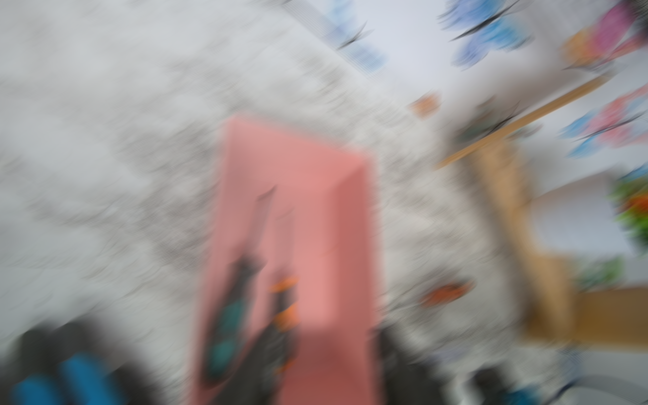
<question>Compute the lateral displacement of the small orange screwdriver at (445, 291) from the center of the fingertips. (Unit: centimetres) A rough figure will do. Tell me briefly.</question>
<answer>Around 19cm right.</answer>
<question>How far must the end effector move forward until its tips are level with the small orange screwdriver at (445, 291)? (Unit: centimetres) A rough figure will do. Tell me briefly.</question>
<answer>The small orange screwdriver at (445, 291): 20cm.</answer>
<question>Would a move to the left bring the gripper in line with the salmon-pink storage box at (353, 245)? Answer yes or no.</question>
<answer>No.</answer>
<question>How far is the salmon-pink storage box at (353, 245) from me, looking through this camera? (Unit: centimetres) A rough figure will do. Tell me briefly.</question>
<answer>Approximately 26cm.</answer>
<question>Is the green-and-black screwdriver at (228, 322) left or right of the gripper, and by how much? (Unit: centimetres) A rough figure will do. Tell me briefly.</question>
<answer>Roughly 9cm left for the green-and-black screwdriver at (228, 322).</answer>
